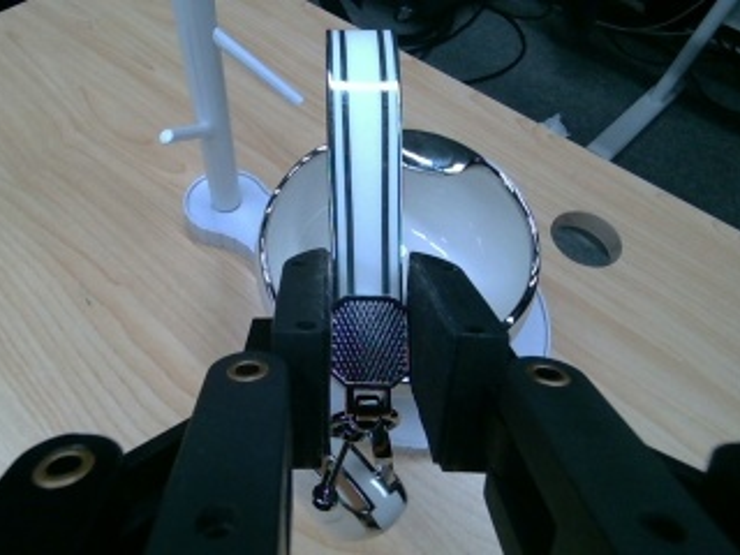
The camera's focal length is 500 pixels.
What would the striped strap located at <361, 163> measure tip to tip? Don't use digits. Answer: six centimetres
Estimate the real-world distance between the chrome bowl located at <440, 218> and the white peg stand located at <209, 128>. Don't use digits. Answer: fourteen centimetres
